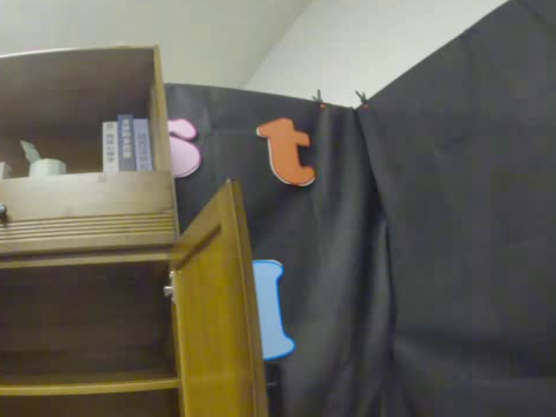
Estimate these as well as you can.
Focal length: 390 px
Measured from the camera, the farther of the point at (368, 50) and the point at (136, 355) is the point at (368, 50).
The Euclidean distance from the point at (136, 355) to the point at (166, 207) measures 45 cm.
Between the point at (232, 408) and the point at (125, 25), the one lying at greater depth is the point at (125, 25).
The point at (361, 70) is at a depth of 178 cm.
